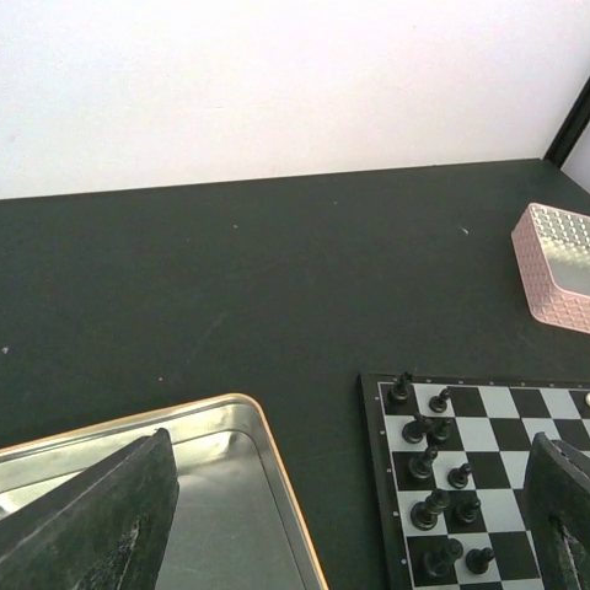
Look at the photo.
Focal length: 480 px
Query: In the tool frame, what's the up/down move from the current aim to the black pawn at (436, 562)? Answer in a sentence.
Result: That's 22.8 centimetres down, gripper frame.
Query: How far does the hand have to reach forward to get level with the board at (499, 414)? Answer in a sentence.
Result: That'd be 26.7 centimetres.
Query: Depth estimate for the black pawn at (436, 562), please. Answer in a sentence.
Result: The black pawn at (436, 562) sits about 32.2 centimetres away.
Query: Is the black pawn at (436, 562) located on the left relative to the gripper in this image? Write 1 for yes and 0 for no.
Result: 0
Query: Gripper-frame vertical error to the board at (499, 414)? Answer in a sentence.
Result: The TCP, moving up or down in the gripper's own frame to center on the board at (499, 414), needs to go 20.4 centimetres down.
